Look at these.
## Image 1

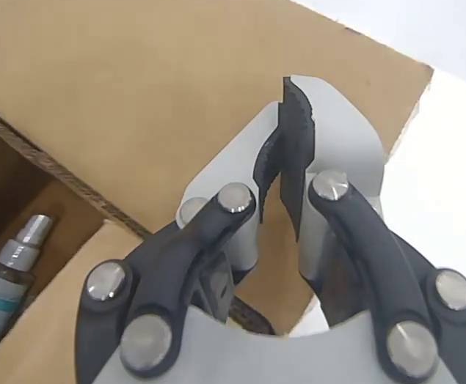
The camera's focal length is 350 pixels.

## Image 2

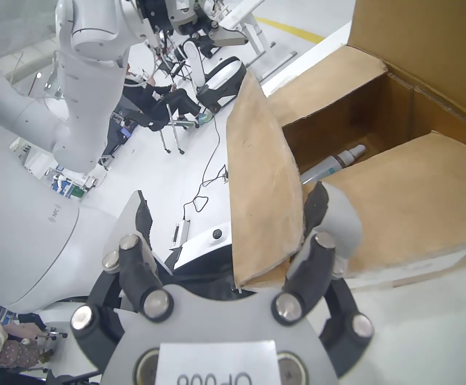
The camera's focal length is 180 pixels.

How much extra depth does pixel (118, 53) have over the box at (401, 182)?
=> About 14.3 cm further away.
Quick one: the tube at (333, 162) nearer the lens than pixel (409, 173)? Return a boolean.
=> false
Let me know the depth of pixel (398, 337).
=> Maybe 18.4 cm.
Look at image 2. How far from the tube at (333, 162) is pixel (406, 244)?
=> I'd say 21.3 cm.
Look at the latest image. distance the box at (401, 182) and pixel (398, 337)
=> Looks like 20.4 cm.
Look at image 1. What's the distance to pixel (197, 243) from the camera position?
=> The depth is 8.3 cm.
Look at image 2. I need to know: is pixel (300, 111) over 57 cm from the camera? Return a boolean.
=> false
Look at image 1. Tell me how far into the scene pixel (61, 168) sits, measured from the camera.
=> Around 20.1 cm.
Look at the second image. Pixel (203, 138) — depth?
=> Maybe 220.0 cm.
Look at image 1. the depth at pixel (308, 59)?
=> About 14.8 cm from the camera.
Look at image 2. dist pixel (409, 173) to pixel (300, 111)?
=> Approximately 14.2 cm.
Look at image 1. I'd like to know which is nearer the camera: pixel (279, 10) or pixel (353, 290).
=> Pixel (353, 290) is closer.
